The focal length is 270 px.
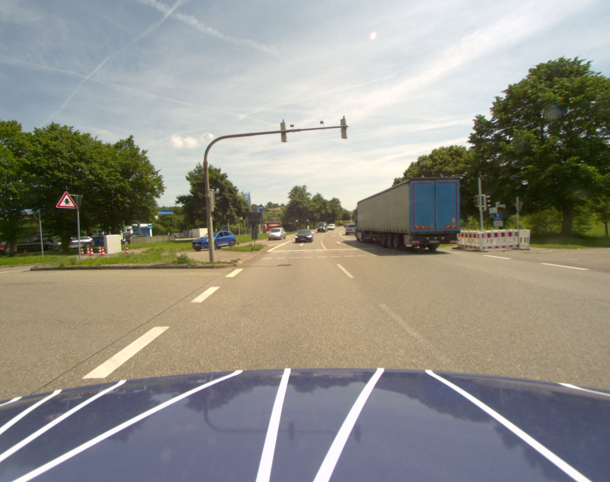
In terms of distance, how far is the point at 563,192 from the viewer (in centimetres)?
2062

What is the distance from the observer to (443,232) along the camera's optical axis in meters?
13.8

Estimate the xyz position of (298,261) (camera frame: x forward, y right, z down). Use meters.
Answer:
(13.62, -0.40, 0.99)

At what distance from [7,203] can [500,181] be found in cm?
3961

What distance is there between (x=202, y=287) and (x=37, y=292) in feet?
16.4

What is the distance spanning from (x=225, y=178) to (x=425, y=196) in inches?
1322

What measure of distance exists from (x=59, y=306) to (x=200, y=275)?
4172 mm

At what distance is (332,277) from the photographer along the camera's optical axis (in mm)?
9104

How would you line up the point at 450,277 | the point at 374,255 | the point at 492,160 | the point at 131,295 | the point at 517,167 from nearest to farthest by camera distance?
the point at 131,295
the point at 450,277
the point at 374,255
the point at 517,167
the point at 492,160

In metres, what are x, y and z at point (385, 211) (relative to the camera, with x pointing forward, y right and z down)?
(19.10, 5.36, -2.03)

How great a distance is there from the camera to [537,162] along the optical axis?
20.5 m

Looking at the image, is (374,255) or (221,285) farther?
(374,255)

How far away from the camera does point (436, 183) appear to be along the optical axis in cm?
1365

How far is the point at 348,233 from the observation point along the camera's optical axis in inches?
1796

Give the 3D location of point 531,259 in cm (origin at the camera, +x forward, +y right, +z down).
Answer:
(1269, 980, 79)

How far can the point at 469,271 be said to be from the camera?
10.00 metres

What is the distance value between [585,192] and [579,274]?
14567mm

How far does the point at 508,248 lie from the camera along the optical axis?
52.2 feet

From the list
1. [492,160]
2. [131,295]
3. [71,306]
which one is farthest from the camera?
[492,160]

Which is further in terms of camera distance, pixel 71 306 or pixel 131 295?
pixel 131 295

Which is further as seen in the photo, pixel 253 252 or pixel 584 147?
pixel 584 147

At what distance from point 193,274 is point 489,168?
81.5ft

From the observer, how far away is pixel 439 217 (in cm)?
1374
